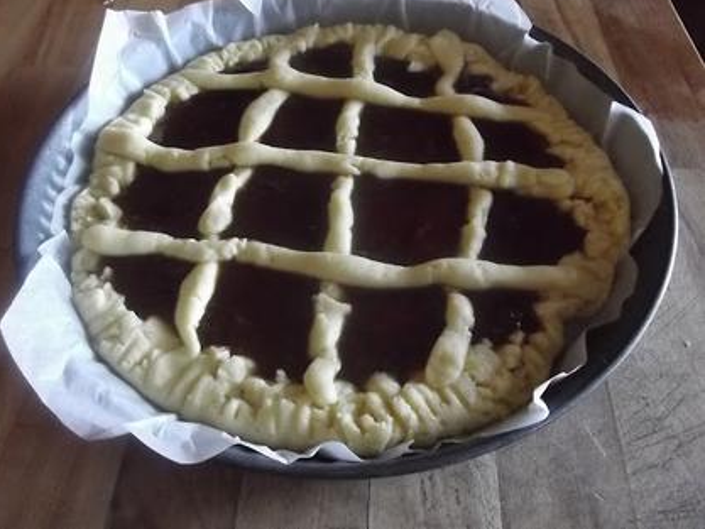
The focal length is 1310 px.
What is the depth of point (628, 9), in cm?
75.2
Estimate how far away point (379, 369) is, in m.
0.560
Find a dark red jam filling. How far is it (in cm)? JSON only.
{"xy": [305, 225], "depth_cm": 61.4}
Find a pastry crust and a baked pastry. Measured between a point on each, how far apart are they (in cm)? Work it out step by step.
Pastry crust: at (325, 394), depth ≈ 54.7 cm
Baked pastry: at (345, 237), depth ≈ 60.1 cm
Gap in the image plane ≈ 6.6 cm
Depth gap = 60.1 - 54.7 = 5.4 cm
Total distance = √(gap in the image plane² + depth gap²) = √(6.6² + 5.4²) = 8.5 cm
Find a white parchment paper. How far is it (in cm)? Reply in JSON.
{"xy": [254, 17], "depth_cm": 72.5}
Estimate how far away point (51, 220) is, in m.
0.626
